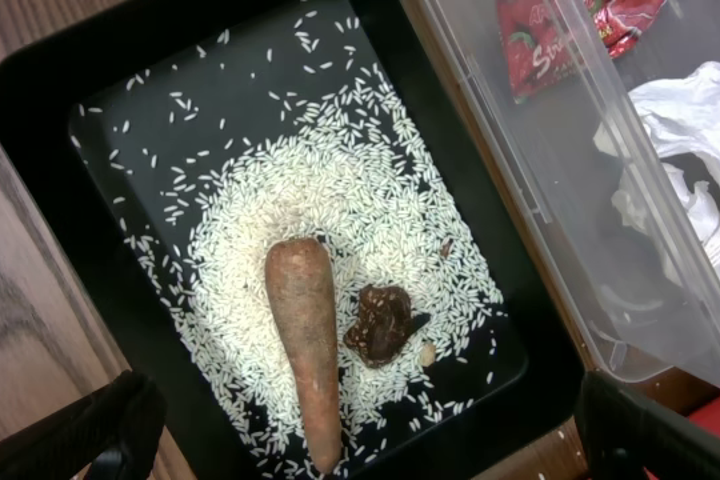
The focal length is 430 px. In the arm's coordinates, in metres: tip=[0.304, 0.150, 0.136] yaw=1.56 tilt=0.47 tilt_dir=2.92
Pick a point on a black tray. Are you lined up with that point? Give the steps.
Black tray: pixel (35, 94)
Where the gripper would land: (340, 302)
Gap right in the image ≈ -0.144 m
Gap up in the image ≈ 0.101 m
Image right, in the arm's axes = (cos(yaw), sin(yaw)) = (cos(1.56), sin(1.56)) = (0.011, 1.000)
Image up, in the arm's axes = (-sin(yaw), cos(yaw)) = (-1.000, 0.011)
Move = gap right · image right + gap up · image up = -0.144 · (0.011, 1.000) + 0.101 · (-1.000, 0.011) = (-0.103, -0.143) m
Goal = tip + move = (0.304, 0.150) + (-0.103, -0.143) = (0.201, 0.007) m
Length of the move = √((-0.103)² + (-0.143)²) = 0.176 m
Lined up (within 0.02 m)? 0.176 ≥ 0.02, so no
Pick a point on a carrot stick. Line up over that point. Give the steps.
Carrot stick: pixel (307, 335)
Where the gripper would land: (340, 302)
Gap right in the image ≈ -0.017 m
Gap up in the image ≈ -0.012 m
Image right, in the arm's axes = (cos(yaw), sin(yaw)) = (cos(1.56), sin(1.56)) = (0.011, 1.000)
Image up, in the arm's axes = (-sin(yaw), cos(yaw)) = (-1.000, 0.011)
Move = gap right · image right + gap up · image up = -0.017 · (0.011, 1.000) + (-0.012) · (-1.000, 0.011) = (0.012, -0.017) m
Goal = tip + move = (0.304, 0.150) + (0.012, -0.017) = (0.316, 0.133) m
Length of the move = √(0.012² + (-0.017)²) = 0.021 m
Lined up before moving (within 0.02 m)? 0.021 ≥ 0.02, so no
